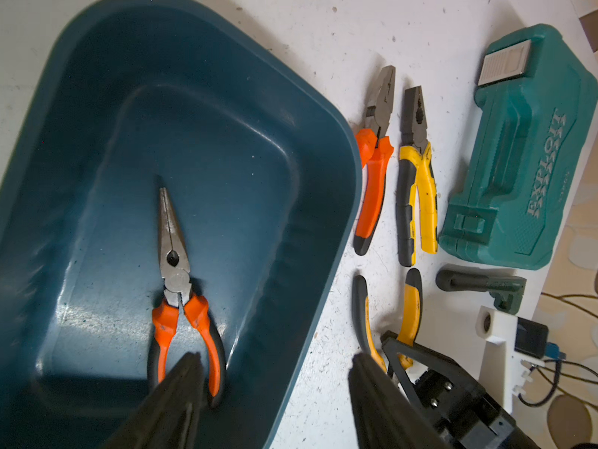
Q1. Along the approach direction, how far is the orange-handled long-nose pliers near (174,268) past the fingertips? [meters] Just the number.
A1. 0.077

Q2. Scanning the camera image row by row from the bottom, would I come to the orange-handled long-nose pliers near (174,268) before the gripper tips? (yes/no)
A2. No.

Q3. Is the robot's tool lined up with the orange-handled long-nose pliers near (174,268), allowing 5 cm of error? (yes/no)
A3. No.

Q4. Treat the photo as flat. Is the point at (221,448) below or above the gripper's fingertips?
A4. Below.

